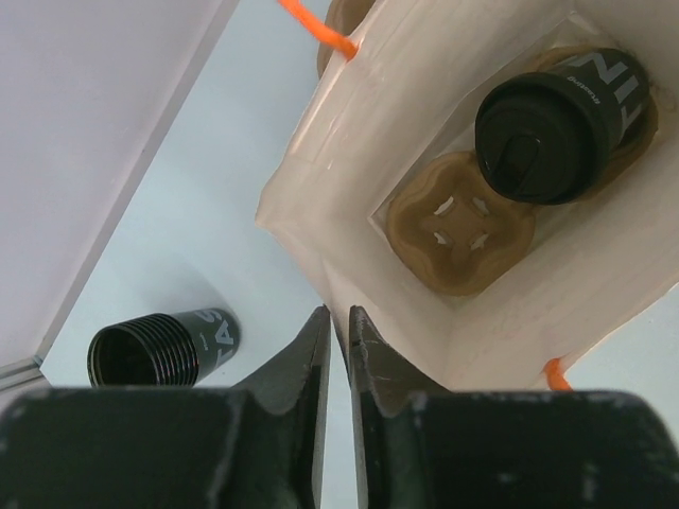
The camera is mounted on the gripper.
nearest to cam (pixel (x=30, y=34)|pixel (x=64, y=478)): Pixel (x=64, y=478).
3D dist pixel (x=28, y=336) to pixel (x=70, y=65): 0.425 meters.
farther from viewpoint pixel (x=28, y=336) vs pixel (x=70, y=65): Pixel (x=28, y=336).
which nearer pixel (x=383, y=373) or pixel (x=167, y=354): Pixel (x=383, y=373).
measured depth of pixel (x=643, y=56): 0.269 meters.
